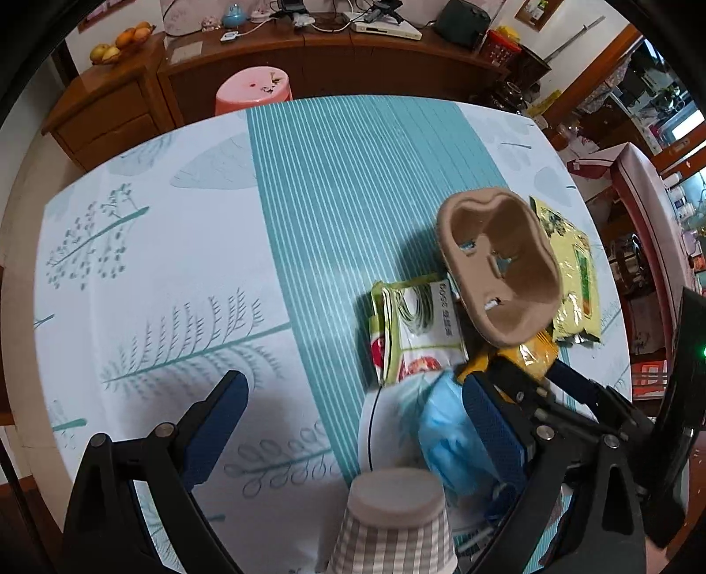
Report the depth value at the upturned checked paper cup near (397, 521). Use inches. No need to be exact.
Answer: about 4 inches
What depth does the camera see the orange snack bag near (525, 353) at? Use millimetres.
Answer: about 165 millimetres
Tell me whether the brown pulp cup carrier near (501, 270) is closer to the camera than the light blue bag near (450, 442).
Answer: no
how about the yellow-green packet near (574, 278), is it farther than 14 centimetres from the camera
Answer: yes
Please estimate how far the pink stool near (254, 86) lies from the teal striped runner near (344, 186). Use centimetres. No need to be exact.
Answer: about 81 centimetres
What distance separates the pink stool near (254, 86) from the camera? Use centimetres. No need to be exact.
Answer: about 63 centimetres
